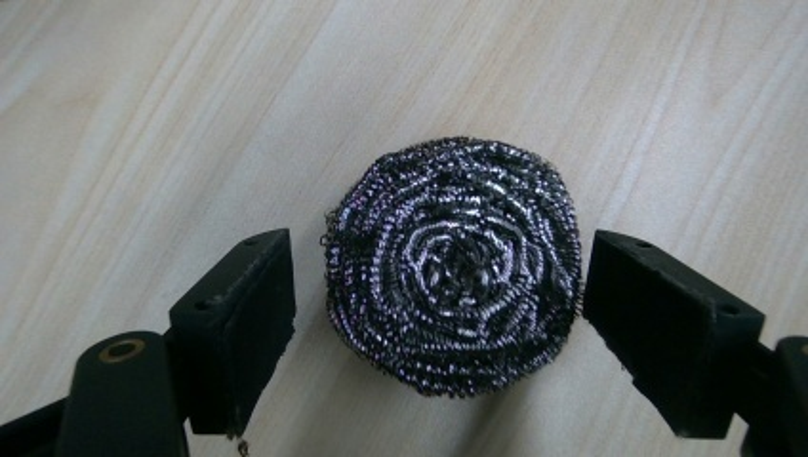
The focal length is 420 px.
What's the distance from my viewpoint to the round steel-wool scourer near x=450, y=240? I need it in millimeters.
85 mm
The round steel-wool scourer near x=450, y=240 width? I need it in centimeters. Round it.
5 cm
